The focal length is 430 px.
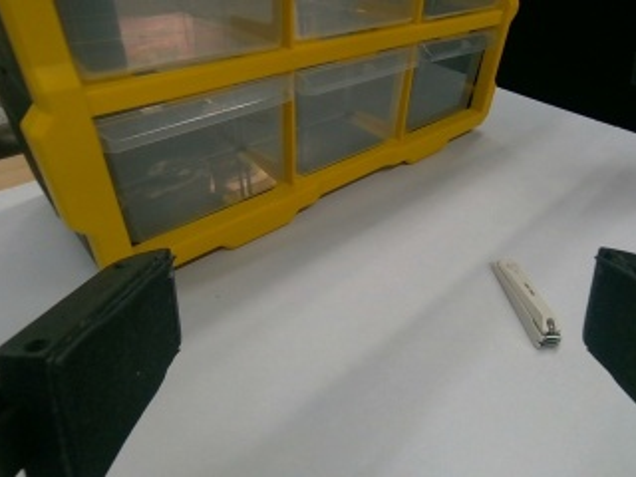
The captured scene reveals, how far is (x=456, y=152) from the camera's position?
41.8 cm

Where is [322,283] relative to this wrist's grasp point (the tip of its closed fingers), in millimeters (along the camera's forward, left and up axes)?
(163, 10, -21)

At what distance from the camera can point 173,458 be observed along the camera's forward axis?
19.1cm

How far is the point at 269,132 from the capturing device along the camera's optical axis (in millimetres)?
283

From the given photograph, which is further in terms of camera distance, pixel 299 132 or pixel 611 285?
pixel 299 132

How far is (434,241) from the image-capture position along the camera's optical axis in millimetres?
312

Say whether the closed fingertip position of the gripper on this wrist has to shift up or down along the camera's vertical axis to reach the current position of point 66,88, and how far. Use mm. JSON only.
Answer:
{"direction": "up", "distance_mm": 70}

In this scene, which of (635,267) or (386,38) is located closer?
(635,267)

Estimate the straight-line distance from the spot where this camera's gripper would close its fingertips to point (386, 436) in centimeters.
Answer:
12.3

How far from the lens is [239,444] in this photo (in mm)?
196

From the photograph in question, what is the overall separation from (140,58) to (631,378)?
0.222 metres

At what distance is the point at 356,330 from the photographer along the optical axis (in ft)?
0.813

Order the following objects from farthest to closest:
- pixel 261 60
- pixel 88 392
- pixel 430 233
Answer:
1. pixel 430 233
2. pixel 261 60
3. pixel 88 392

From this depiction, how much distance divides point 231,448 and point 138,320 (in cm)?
14.1

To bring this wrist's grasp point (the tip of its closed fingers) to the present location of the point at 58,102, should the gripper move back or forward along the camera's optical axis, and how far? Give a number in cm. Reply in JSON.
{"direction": "forward", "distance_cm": 6.9}

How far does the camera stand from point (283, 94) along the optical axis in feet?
0.859

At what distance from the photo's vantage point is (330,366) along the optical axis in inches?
9.01

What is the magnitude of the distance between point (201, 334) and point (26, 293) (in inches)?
4.42

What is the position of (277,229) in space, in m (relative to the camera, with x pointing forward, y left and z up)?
(0.317, 0.029, 0.007)

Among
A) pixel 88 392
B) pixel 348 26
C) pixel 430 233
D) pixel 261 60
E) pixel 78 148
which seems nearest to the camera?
pixel 88 392

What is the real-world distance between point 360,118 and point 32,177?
286 mm

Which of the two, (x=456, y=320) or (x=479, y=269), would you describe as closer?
(x=456, y=320)

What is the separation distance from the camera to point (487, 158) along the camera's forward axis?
16.17 inches

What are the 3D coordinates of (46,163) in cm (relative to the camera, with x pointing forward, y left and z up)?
(19.2, 11.8, 3.3)

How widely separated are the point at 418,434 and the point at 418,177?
0.234m

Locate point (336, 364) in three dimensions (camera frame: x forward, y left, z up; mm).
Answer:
(230, -10, -67)

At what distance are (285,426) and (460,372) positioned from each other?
0.096m
